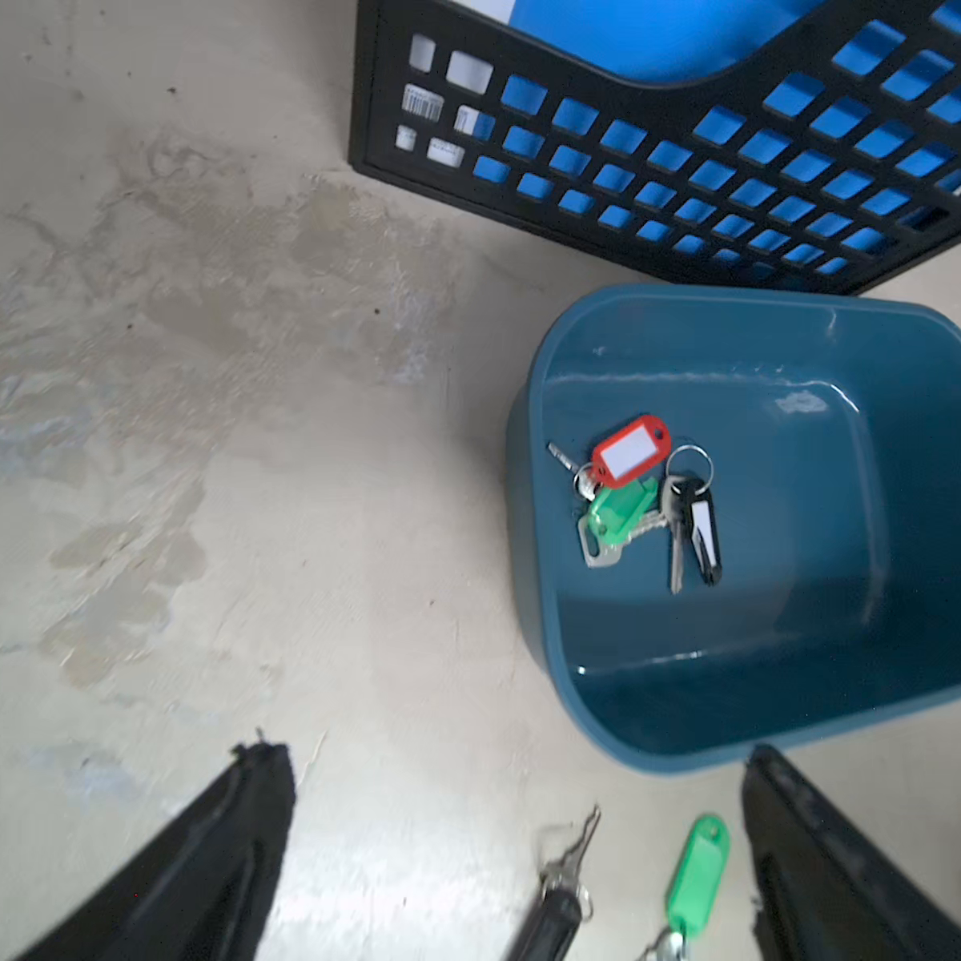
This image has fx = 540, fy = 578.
left or right: the red tag at pixel (634, 448) position relative to gripper in the image? Answer: right
Does the distance from the fingertips to the green tag at pixel (693, 889), in a straight line, come to more than 0.16 m? True or false? Answer: True.
which way should the gripper go, right or left, to line up with the black-rimmed plastic key tag at pixel (698, 518)? Answer: right
To get the green tag at pixel (693, 889) to the red tag at pixel (634, 448), which way does it have to go in the frame: down or up? Answer: up
To get the black-rimmed plastic key tag at pixel (698, 518) onto the green tag at pixel (693, 889), is the required image direction down or up? Answer: down
